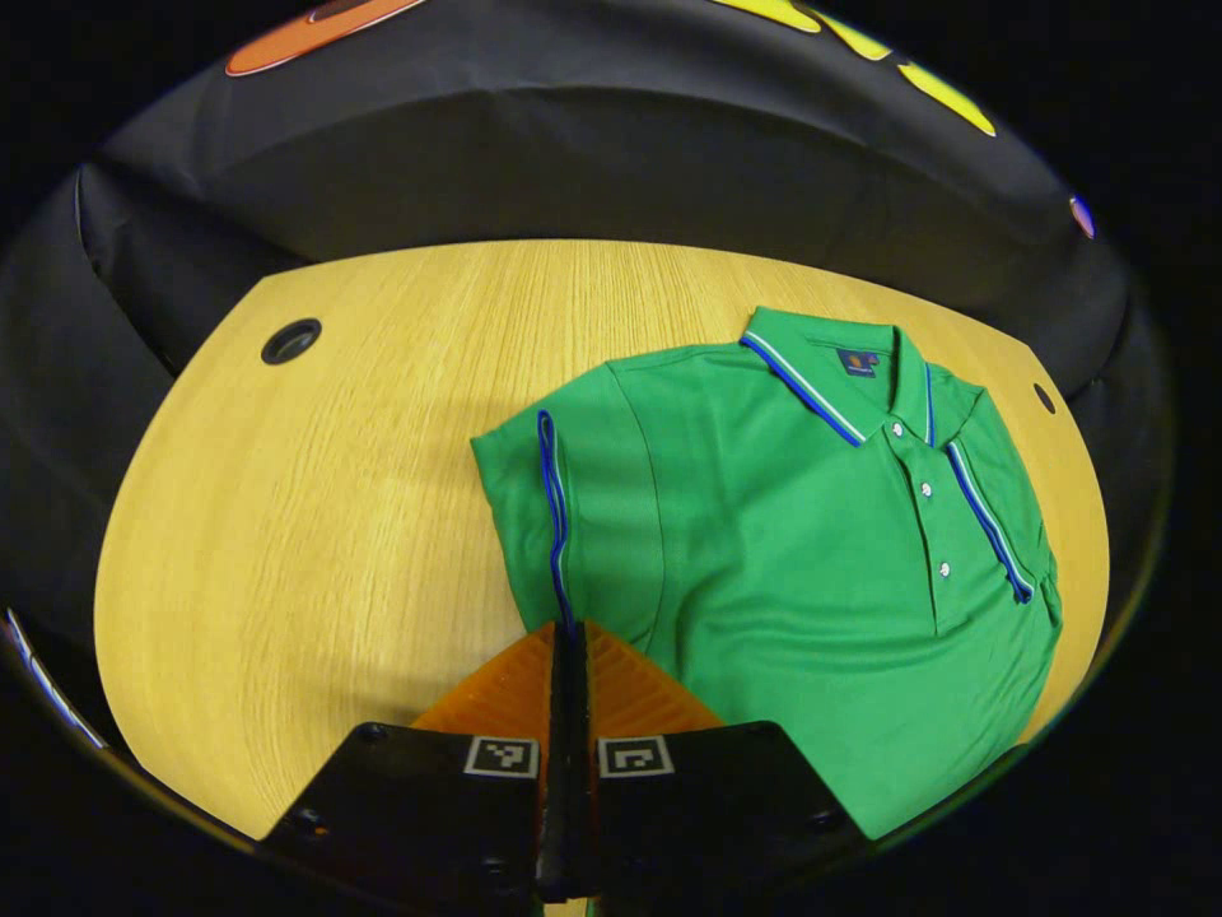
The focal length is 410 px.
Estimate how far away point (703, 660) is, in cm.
13.7
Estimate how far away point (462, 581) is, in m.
0.157
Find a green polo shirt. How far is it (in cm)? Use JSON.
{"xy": [764, 501], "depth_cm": 17.4}
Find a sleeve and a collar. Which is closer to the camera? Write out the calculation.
Sleeve: at (606, 568), depth ≈ 16.0 cm
Collar: at (792, 339), depth ≈ 22.8 cm
Compare the depths: 16.0 < 22.8
Closer to the camera: sleeve
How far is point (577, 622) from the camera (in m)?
0.145
